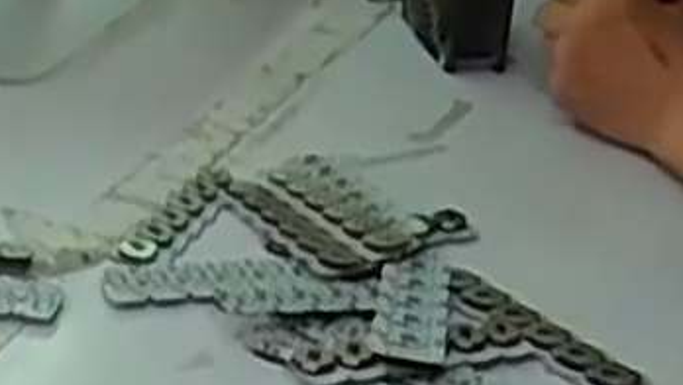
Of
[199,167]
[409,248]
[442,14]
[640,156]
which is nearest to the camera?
[409,248]

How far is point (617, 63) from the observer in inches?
30.52

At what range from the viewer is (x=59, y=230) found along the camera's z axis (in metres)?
0.665

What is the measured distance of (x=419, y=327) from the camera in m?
0.583

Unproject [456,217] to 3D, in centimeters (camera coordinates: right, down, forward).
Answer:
(5.7, 1.2, 70.3)

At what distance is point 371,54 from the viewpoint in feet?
3.019

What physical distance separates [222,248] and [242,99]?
0.182 metres

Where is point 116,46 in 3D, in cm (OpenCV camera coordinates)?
(-14.2, -9.3, 87.5)

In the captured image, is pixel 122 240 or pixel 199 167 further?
pixel 199 167

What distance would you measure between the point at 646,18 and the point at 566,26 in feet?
0.147

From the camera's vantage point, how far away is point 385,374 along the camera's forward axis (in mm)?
562

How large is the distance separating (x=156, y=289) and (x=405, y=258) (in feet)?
0.372

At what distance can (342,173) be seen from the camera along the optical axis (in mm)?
726

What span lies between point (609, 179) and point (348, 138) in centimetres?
14.8

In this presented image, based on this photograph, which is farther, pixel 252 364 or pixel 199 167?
pixel 199 167

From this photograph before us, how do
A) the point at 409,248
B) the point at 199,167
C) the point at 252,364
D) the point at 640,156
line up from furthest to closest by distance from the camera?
the point at 640,156 → the point at 199,167 → the point at 409,248 → the point at 252,364

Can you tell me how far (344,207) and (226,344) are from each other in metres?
0.127

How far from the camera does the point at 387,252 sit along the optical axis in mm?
639

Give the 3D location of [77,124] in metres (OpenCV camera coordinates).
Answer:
(-0.152, -0.039, 0.796)

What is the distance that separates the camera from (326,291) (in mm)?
614

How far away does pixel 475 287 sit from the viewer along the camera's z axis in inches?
25.11

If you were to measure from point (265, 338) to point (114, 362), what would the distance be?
0.211 ft

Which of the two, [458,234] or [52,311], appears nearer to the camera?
[52,311]
